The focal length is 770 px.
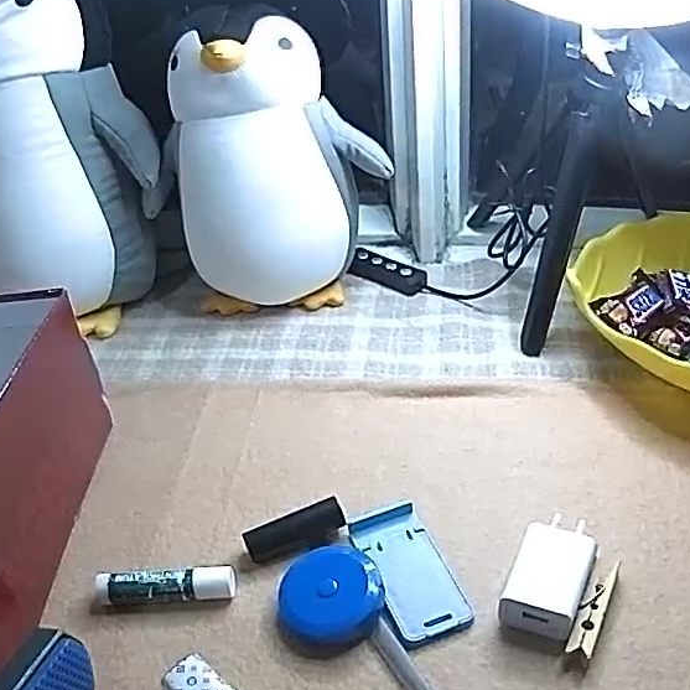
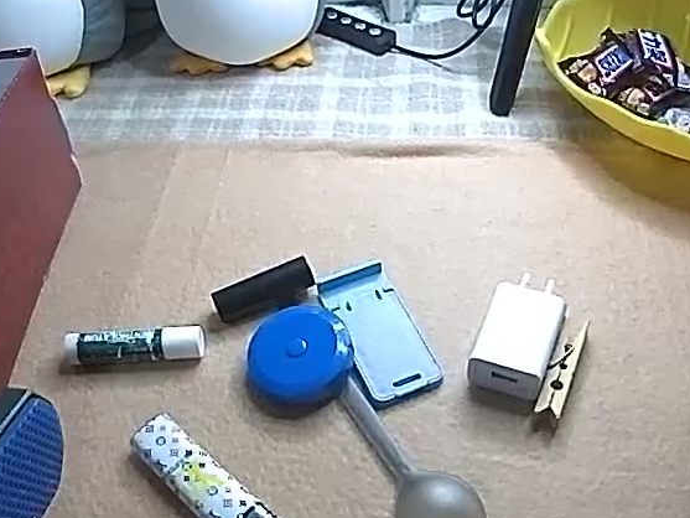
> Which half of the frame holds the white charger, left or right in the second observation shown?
Right
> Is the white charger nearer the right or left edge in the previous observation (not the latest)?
Right
